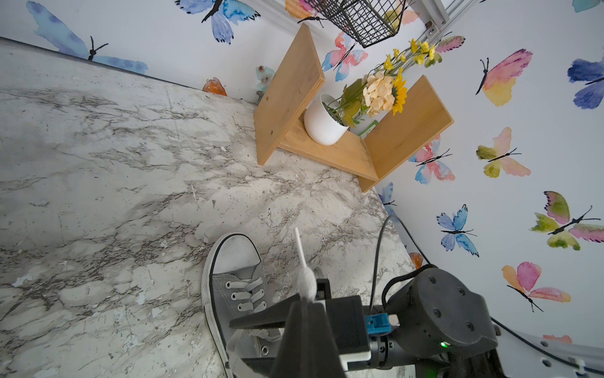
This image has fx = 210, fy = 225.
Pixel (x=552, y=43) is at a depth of 48.7 cm.
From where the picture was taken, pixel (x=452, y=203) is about 64.7 cm away.
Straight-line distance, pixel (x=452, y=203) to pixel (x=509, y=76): 33.6 cm.
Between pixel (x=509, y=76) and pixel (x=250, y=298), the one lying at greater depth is pixel (x=509, y=76).
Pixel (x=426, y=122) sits 55.4 cm from the camera.
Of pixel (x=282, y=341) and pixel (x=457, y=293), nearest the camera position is pixel (x=282, y=341).
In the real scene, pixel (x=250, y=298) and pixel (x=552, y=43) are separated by 81.5 cm, point to point.
